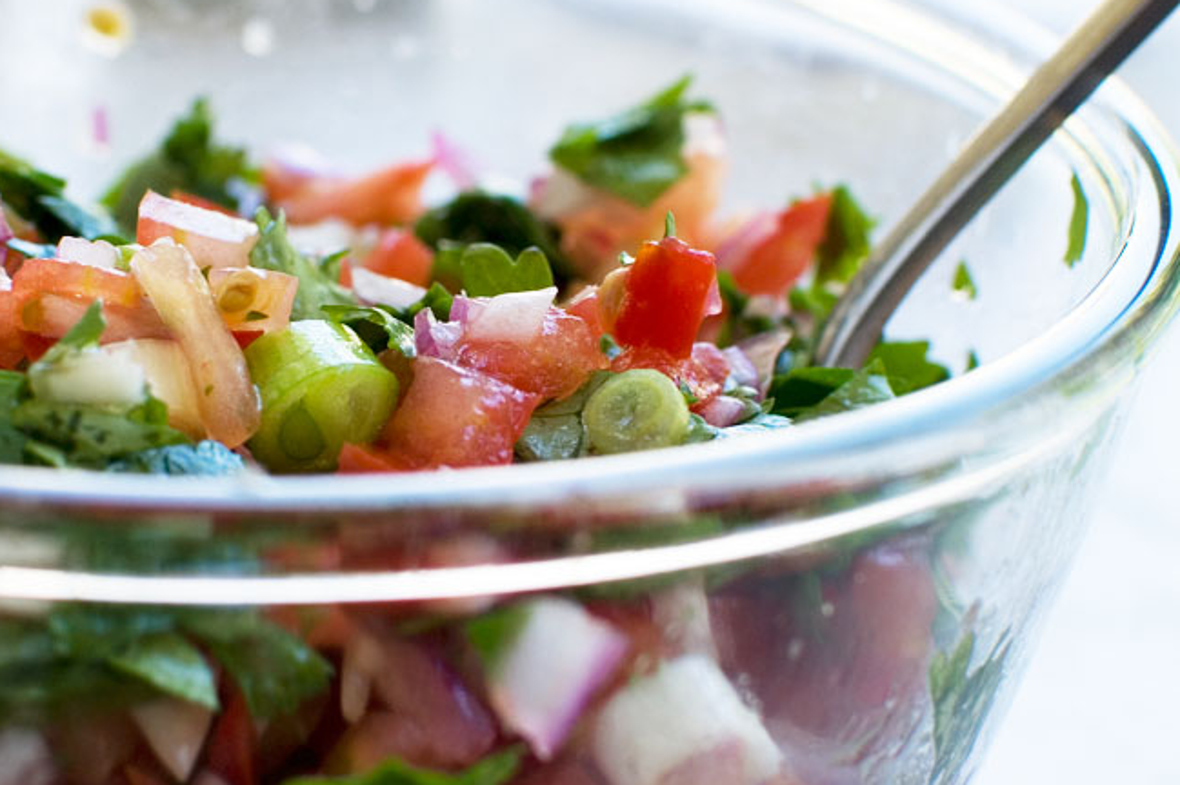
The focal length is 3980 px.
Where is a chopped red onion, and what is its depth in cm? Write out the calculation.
Location: (553, 671)
Edges: (520, 738), (580, 607)
Apparent size = sqrt((580 - 520)^2 + (738 - 607)^2) = 144 px
Real size ≈ 1.5 cm
Depth = focal length * real size / apparent size = 3980 * 1.5 / 144 = 41.5 cm
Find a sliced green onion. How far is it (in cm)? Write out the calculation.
Location: (315, 395)
Edges: (286, 469), (344, 329)
Apparent size = sqrt((344 - 286)^2 + (469 - 329)^2) = 152 px
Real size ≈ 1.8 cm
Depth = focal length * real size / apparent size = 3980 * 1.8 / 152 = 47.1 cm
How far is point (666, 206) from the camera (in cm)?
56.3
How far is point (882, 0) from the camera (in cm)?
57.0
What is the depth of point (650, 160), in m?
0.56
